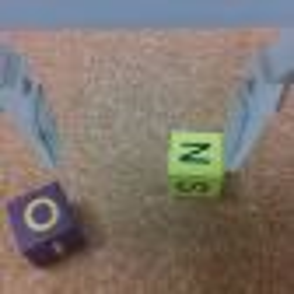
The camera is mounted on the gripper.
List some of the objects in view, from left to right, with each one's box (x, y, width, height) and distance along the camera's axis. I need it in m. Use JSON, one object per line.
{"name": "purple letter cube", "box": [7, 182, 77, 84], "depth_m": 0.217}
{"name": "yellow-green letter cube", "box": [168, 130, 56, 70], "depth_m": 0.240}

